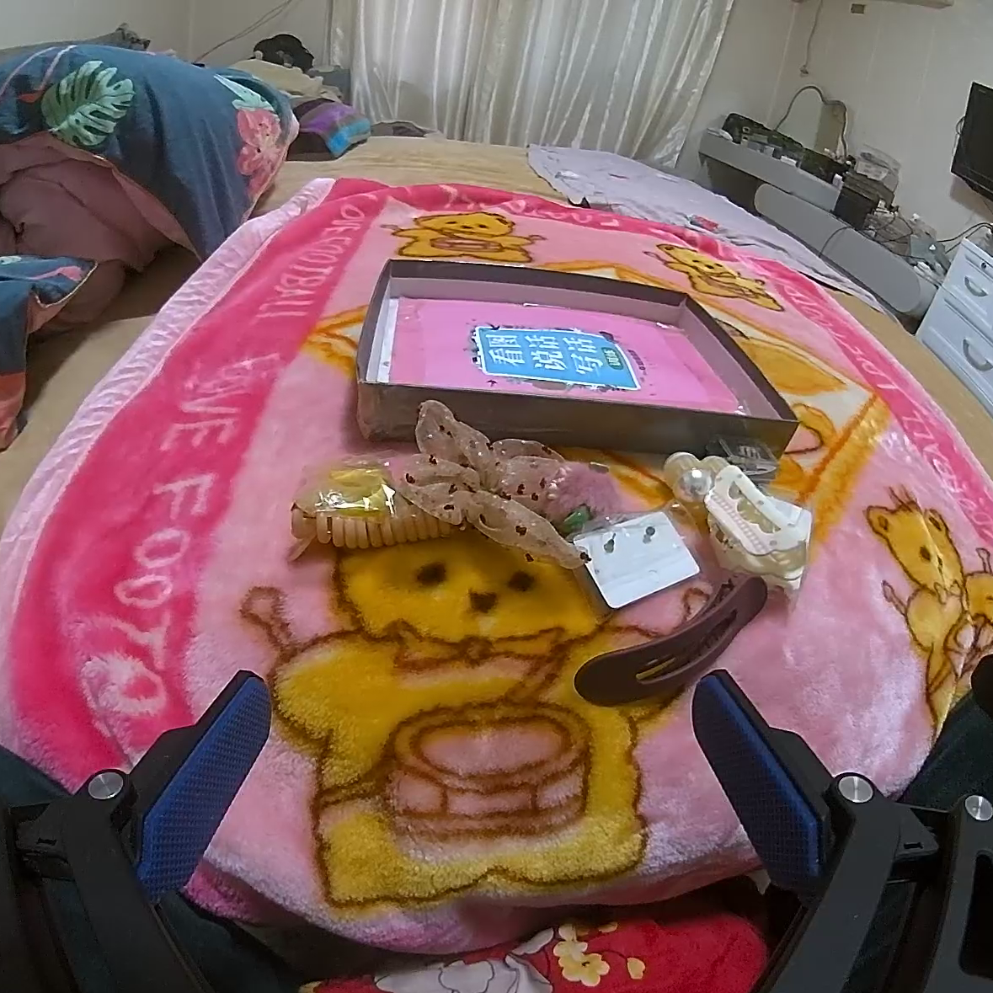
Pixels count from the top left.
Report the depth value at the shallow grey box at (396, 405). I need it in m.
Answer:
about 0.287 metres
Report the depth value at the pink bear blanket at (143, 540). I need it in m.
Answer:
about 0.240 metres
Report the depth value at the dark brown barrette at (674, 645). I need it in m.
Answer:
about 0.207 metres
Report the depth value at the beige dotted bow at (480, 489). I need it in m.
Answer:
about 0.249 metres
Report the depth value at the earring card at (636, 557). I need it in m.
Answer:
about 0.245 metres
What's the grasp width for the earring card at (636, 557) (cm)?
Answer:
about 4.0 centimetres
